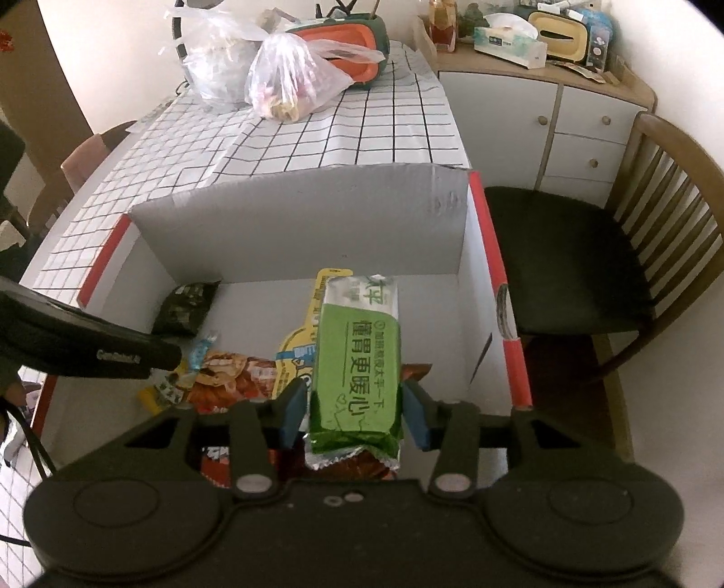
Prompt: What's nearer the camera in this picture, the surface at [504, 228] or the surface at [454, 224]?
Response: The surface at [454, 224] is nearer.

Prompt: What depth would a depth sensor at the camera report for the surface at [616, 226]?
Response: Depth: 69.2 centimetres.

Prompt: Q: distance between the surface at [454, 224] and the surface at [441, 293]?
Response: About 6.2 centimetres.

